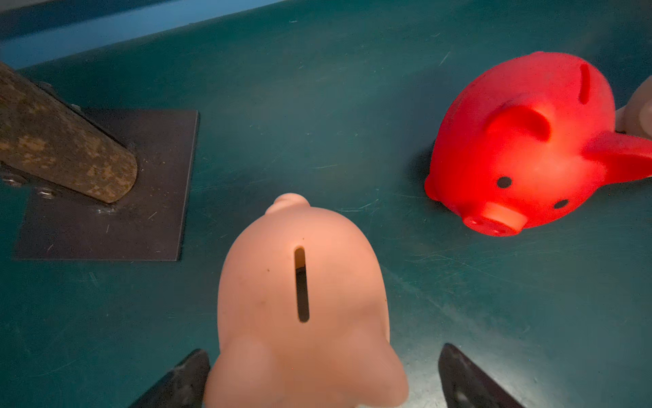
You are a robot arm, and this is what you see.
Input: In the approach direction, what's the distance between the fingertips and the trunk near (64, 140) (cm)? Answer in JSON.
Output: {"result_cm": 9.0}
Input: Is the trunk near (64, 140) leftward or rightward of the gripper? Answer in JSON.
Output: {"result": "left"}
